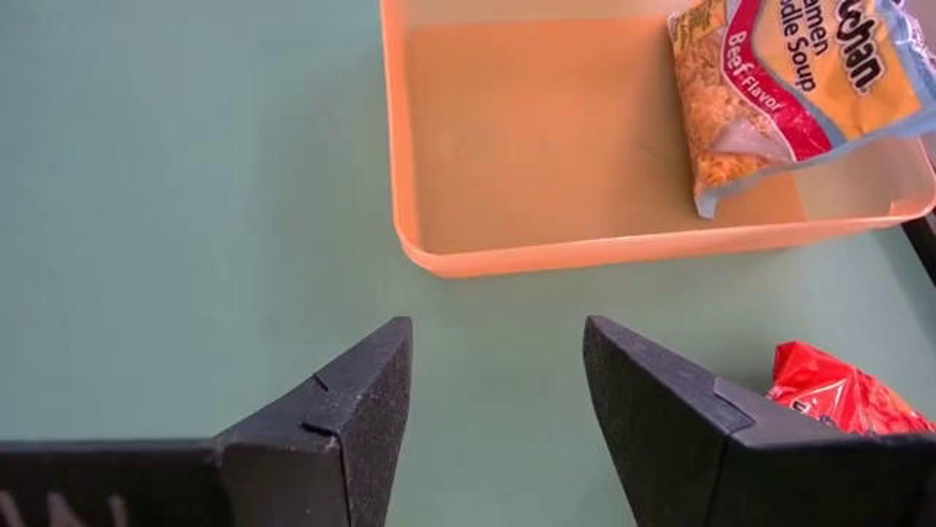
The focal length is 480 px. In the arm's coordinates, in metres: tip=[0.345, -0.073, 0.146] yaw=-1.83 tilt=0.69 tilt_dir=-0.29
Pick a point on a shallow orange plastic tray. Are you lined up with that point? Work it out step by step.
Shallow orange plastic tray: at (556, 252)
Spot straight below the gripper: (478, 391)
Error right in the picture: about 0.031 m
Error up in the picture: about 0.055 m
Picture right, in the arm's axes = (cos(yaw), sin(yaw)) = (cos(-1.83), sin(-1.83)) = (-0.256, -0.967)
Picture up, in the arm's axes = (-sin(yaw), cos(yaw)) = (0.967, -0.256)
Move = error right * picture right + error up * picture up = 0.031 * (-0.256, -0.967) + 0.055 * (0.967, -0.256) = (0.045, -0.044) m
Target = tip + move = (0.345, -0.073) + (0.045, -0.044) = (0.390, -0.117) m
Length of the move = sqrt(0.045^2 + (-0.044)^2) = 0.063 m
Lined up (within 0.02 m)? 0.063 >= 0.02, so no
